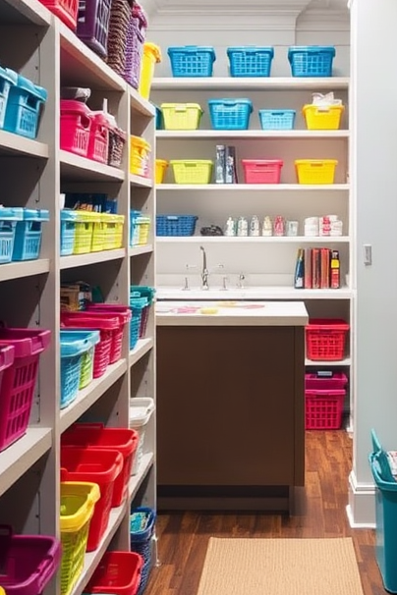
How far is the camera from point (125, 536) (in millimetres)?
3050

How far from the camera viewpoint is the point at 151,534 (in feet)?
11.6

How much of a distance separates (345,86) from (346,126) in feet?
0.93

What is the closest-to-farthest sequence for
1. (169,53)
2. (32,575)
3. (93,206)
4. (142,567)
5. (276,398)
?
(32,575)
(93,206)
(142,567)
(276,398)
(169,53)

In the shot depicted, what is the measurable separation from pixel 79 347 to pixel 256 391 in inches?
78.3

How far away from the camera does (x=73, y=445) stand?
2775 millimetres

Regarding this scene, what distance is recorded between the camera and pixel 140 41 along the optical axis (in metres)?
3.26

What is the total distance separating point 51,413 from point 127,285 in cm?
113

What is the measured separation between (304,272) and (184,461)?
213 centimetres

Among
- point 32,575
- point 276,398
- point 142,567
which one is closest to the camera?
point 32,575

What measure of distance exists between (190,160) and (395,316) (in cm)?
228

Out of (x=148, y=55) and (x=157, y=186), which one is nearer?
(x=148, y=55)

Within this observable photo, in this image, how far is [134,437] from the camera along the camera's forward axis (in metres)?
2.92

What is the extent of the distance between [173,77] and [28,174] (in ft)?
13.1

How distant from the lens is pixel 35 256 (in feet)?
6.28

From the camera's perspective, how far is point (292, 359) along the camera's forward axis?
4.12 meters

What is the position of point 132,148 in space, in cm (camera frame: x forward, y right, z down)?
(322, -25, -57)

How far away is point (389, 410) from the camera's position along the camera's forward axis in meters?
4.27

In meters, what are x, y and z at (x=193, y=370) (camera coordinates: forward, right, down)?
(4.17, -0.02, 0.35)

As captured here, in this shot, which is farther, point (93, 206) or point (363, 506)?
point (363, 506)

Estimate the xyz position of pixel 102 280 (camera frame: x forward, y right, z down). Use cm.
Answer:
(305, -33, -7)

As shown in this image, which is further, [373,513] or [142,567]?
[373,513]

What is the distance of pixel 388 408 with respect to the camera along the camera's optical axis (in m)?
4.27
